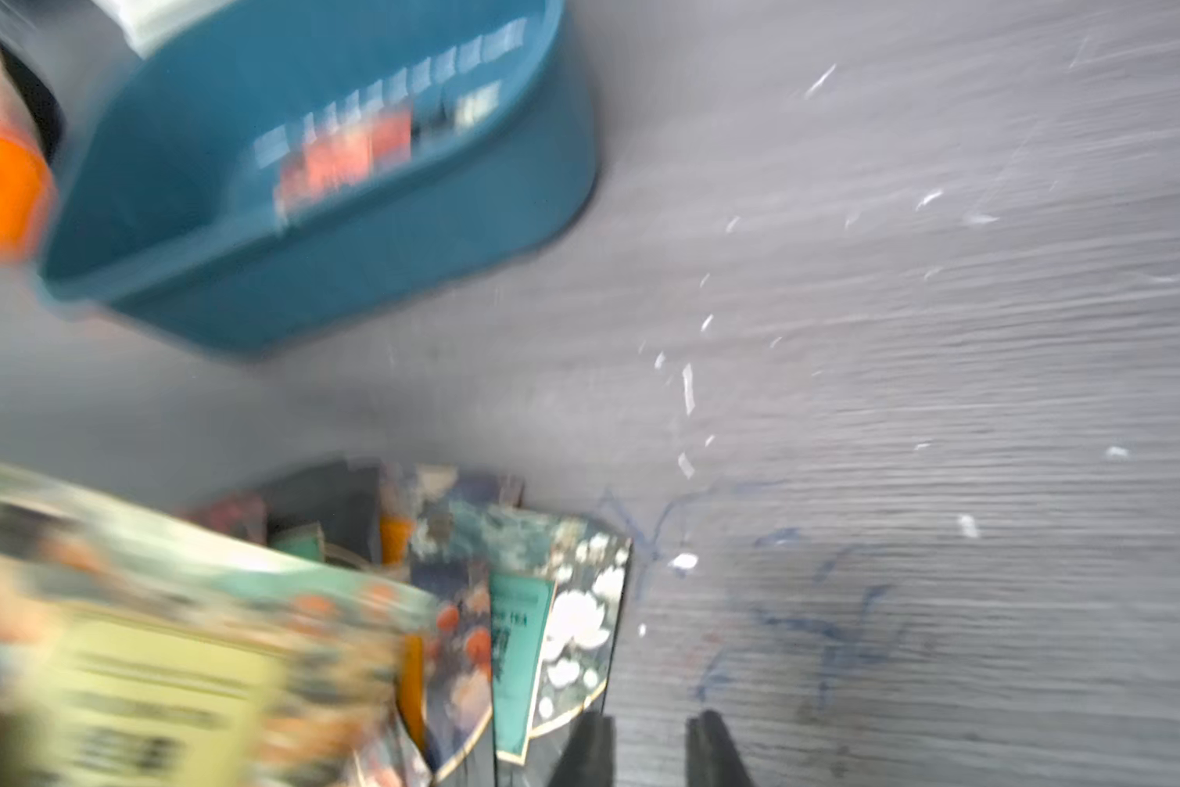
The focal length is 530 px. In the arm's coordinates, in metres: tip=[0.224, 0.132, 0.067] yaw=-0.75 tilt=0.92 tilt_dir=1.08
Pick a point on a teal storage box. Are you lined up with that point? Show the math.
Teal storage box: at (350, 44)
Going straight down, the gripper lands at: (735, 715)
Gap right in the picture ~ -0.175 m
Gap up in the picture ~ 0.285 m
Picture right, in the arm's axes = (cos(yaw), sin(yaw)) = (cos(-0.75), sin(-0.75)) = (0.732, -0.682)
Picture up, in the arm's axes = (-sin(yaw), cos(yaw)) = (0.682, 0.732)
Move = gap right * picture right + gap up * picture up = -0.175 * (0.732, -0.682) + 0.285 * (0.682, 0.732) = (0.066, 0.328) m
Goal = tip + move = (0.224, 0.132) + (0.066, 0.328) = (0.290, 0.460) m
Length of the move = sqrt(0.066**2 + 0.328**2) = 0.335 m
Lined up (within 0.02 m)? 0.335 >= 0.02, so no
